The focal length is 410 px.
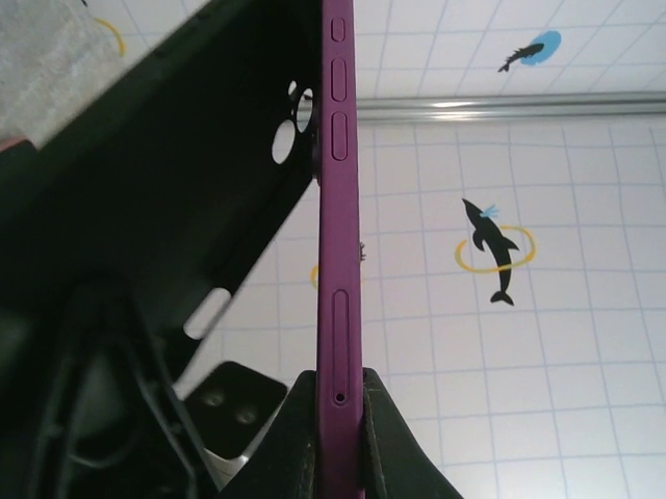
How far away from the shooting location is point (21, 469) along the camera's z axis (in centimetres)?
7.8

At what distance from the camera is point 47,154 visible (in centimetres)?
7.2

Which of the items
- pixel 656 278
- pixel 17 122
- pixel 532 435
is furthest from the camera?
pixel 656 278

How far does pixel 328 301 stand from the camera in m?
0.077

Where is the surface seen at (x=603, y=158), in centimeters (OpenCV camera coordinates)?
(48.3, -16.6, 71.8)

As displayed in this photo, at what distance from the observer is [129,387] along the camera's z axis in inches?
3.95

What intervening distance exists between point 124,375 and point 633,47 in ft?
2.612

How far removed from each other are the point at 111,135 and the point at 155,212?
0.024 metres

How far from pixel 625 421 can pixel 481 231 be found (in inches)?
14.11

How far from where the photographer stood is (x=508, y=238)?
680mm

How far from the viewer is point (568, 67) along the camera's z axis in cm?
64.7

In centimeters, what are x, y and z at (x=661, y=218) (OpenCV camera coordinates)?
(56.6, -5.6, 69.2)

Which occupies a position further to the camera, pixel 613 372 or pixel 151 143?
pixel 613 372

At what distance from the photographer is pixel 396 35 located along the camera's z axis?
571mm

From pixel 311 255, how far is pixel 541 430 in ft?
1.446

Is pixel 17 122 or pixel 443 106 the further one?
pixel 443 106

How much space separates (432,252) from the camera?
2.206ft

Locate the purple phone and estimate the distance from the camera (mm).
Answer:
(339, 187), 85 mm
